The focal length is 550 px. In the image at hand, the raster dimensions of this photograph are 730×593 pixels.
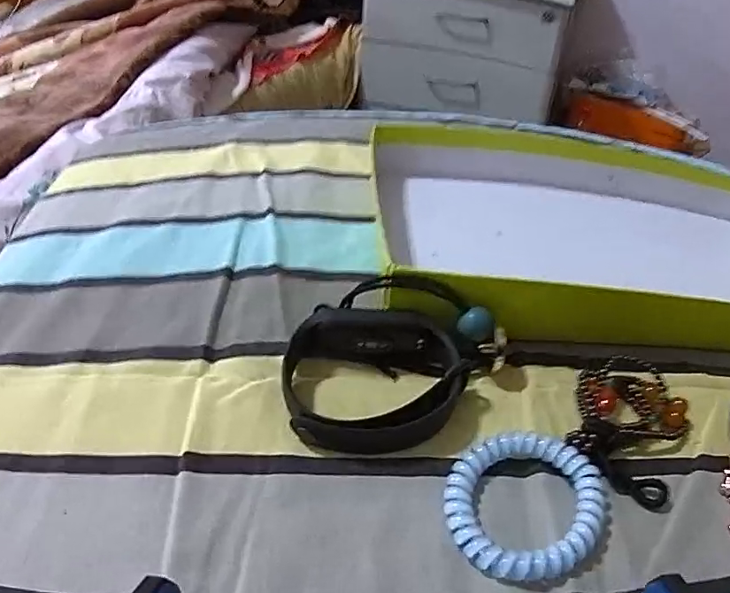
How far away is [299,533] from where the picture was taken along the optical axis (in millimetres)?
150

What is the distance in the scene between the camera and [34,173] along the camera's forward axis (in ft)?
1.572

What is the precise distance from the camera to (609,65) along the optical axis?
3.904 ft

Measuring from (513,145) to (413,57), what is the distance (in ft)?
2.599

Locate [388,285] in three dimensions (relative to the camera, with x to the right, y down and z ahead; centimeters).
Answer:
(0.8, -0.4, 19.7)

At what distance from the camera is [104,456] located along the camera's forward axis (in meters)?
0.169

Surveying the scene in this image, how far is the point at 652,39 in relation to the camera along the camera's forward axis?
1.163m

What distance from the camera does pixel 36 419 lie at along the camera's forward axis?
0.590 feet

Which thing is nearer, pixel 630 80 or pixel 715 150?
pixel 630 80

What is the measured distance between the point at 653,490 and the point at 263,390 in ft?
0.480

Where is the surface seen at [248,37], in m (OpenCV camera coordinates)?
(-0.217, -0.486, 0.911)

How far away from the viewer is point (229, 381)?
19.6cm

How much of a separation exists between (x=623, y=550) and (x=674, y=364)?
10.2 centimetres

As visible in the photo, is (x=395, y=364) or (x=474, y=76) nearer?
(x=395, y=364)

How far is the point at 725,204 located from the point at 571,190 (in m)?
0.127

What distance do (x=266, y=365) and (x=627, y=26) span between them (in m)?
1.409

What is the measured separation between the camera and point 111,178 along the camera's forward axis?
0.333 meters

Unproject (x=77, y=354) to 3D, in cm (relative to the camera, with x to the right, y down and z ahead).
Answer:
(-12.2, 1.8, 20.7)

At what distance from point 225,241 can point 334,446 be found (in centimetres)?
13.8

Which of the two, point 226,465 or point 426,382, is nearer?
point 226,465

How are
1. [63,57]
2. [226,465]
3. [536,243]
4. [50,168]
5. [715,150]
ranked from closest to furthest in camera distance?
[226,465] → [536,243] → [50,168] → [63,57] → [715,150]

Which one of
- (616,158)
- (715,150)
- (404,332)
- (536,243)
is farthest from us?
(715,150)

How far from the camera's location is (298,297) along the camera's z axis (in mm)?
234
